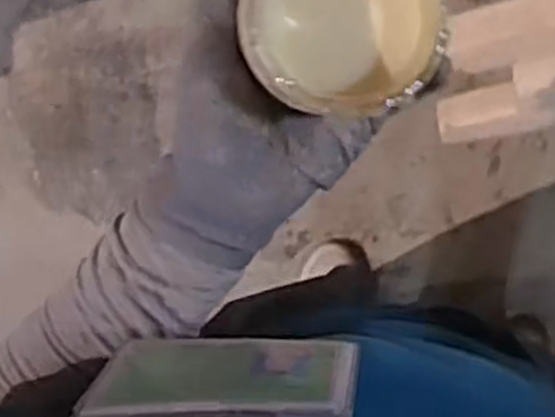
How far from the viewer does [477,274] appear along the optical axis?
149.2cm

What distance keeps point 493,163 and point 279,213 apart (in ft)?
3.673

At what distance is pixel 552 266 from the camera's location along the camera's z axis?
146.8cm

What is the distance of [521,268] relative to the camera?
58.53 inches

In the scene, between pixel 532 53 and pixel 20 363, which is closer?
pixel 20 363

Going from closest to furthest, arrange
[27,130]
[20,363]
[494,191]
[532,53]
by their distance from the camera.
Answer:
[20,363], [532,53], [494,191], [27,130]

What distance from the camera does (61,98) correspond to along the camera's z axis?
161.5cm

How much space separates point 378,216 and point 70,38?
62.8 centimetres

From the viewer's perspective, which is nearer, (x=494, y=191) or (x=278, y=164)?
(x=278, y=164)

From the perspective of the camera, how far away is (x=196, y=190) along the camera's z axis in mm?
394

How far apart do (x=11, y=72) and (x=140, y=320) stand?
1.289 meters

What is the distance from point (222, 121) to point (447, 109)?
1.439ft

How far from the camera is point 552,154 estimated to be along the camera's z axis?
1462mm

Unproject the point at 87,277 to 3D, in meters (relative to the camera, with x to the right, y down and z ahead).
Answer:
(-0.091, 0.033, 0.438)

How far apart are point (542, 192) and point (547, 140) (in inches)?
3.41

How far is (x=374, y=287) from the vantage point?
151.0cm

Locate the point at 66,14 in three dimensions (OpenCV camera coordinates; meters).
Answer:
(-0.374, -0.345, 1.592)

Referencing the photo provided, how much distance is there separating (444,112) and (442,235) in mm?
719

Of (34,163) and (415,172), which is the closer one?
(415,172)

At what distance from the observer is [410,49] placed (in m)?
0.375

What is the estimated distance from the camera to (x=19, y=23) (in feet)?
5.326

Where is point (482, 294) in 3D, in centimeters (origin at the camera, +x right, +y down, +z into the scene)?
(34.2, 14.4, 149.2)

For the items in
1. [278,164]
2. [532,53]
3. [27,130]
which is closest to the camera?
[278,164]
